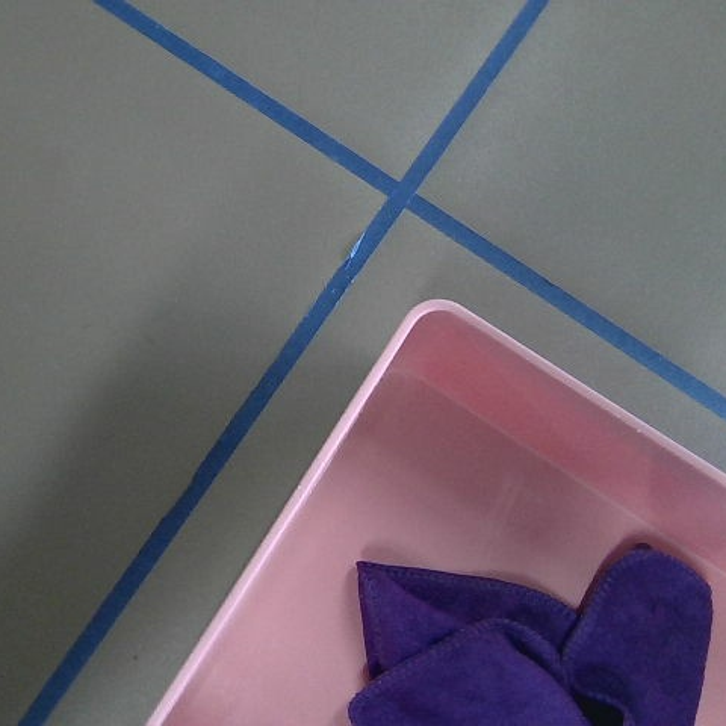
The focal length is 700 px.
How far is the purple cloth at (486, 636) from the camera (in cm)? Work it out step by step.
Real size ≈ 16.8 cm
Opposite edges: (365, 636), (708, 636)
Size in the image = 708 - 365 = 343 px
Depth = focal length * real size / size in the image = 700 * 16.8 / 343 = 34.3 cm
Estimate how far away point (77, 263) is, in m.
0.363
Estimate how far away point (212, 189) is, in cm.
37.2
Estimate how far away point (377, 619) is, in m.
0.322
